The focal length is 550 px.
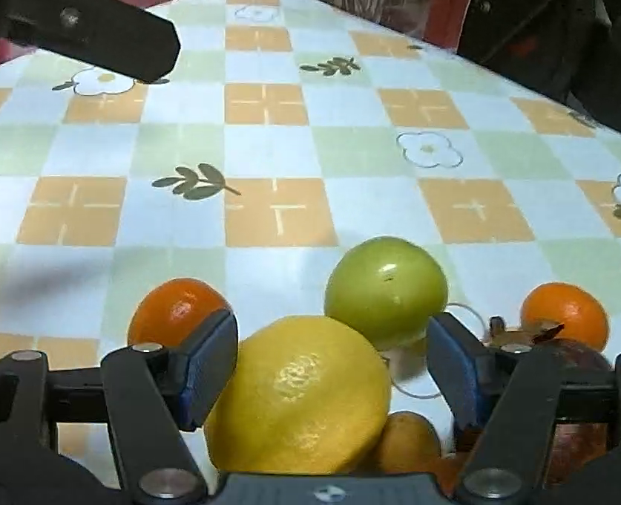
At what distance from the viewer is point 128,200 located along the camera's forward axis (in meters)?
0.287

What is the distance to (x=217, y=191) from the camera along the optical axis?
0.977ft

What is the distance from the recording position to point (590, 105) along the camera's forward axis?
1018 millimetres

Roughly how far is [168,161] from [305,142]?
0.277 ft

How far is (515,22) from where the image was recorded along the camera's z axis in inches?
42.20

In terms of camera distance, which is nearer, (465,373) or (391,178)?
(465,373)

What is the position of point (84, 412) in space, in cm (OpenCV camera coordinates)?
(-3.9, 2.9, 8.9)

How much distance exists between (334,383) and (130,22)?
0.382ft

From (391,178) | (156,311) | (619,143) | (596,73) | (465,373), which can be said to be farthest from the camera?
(596,73)

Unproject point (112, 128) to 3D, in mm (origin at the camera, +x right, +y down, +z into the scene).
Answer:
(-128, -77, 333)

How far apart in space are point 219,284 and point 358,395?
0.358 feet

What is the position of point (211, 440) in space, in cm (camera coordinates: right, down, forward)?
(-3.1, 5.9, 16.5)

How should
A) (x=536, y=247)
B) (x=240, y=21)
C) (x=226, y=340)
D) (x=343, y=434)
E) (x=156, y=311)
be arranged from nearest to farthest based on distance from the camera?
(x=226, y=340)
(x=343, y=434)
(x=156, y=311)
(x=536, y=247)
(x=240, y=21)

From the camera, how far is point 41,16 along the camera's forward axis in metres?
0.108

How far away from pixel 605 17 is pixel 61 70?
1.023 metres

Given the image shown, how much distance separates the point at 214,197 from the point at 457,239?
13.1 centimetres

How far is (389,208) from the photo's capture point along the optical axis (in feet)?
0.977

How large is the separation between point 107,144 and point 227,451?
228 mm

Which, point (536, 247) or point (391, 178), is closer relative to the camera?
point (536, 247)

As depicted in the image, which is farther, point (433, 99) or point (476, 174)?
point (433, 99)

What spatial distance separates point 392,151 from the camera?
13.25 inches

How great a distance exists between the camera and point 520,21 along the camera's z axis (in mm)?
1053

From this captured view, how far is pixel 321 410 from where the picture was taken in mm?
156
